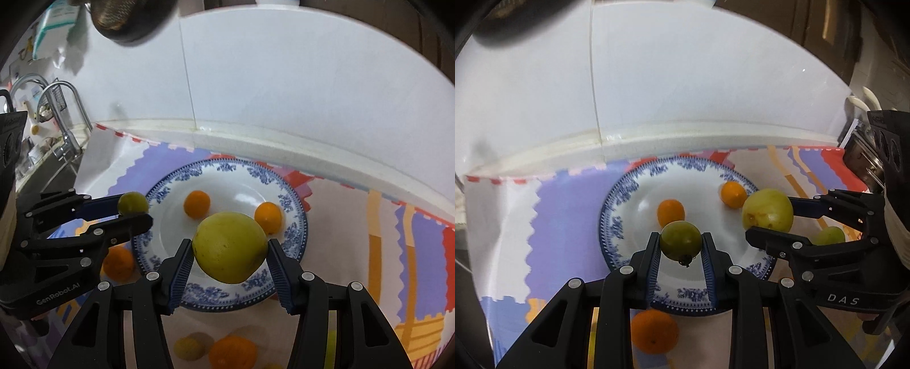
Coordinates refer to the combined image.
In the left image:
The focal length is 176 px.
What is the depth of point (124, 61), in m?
0.222
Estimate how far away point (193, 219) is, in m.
0.217
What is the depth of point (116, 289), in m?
0.061
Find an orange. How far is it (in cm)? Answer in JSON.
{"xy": [118, 265], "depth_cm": 15.0}
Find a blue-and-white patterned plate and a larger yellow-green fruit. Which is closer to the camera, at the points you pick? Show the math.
Blue-and-white patterned plate: pixel (296, 227), depth: about 19.2 cm
Larger yellow-green fruit: pixel (230, 251), depth: about 9.2 cm
Compare the depths: 9.2 < 19.2
Closer to the camera: larger yellow-green fruit
